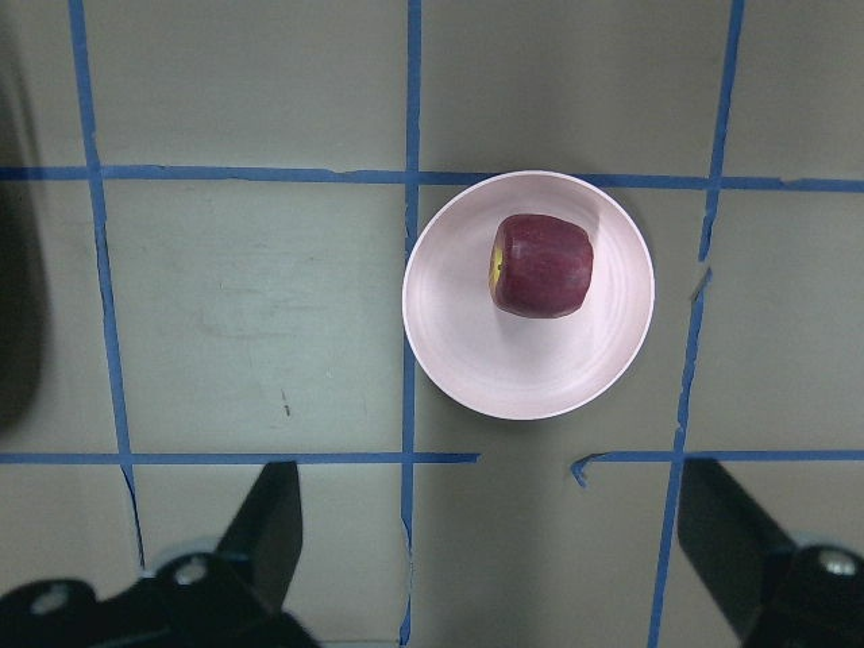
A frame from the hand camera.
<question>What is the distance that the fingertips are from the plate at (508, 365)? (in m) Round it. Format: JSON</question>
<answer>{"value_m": 0.37}</answer>
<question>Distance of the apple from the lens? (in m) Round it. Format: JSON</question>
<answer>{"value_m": 0.43}</answer>
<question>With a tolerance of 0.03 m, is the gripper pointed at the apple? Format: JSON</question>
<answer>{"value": false}</answer>
